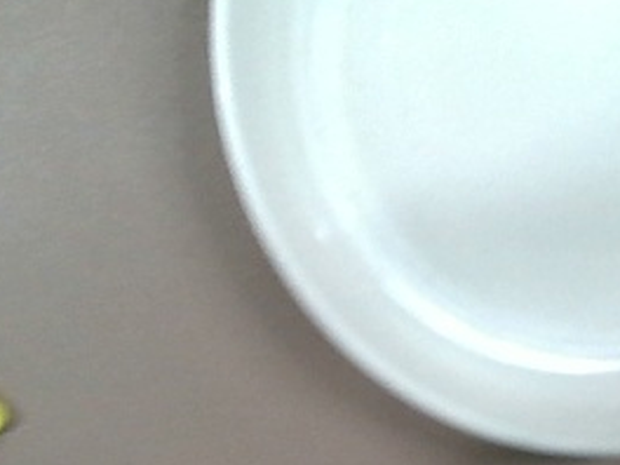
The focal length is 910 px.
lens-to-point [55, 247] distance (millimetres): 243
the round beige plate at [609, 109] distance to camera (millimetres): 236
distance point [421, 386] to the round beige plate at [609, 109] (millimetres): 89
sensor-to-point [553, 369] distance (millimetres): 234
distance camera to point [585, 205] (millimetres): 238
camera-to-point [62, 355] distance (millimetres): 245
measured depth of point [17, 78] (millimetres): 240
